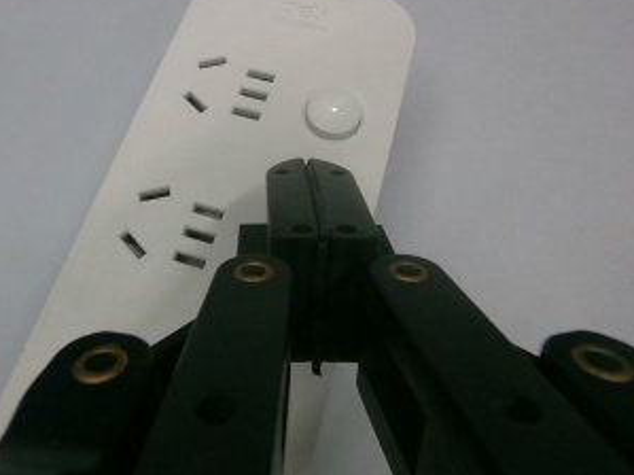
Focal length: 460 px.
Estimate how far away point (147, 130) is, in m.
0.126
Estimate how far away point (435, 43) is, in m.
0.173
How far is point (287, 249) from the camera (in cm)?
8.1
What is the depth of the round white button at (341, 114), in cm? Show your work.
Actual size ≈ 1.5 cm
Endpoints: (306, 114), (363, 114)
Apparent size = 363 − 306 = 57 px
Distance = focal length × actual size / apparent size = 460 × 1.5 / 57 = 12.1 cm
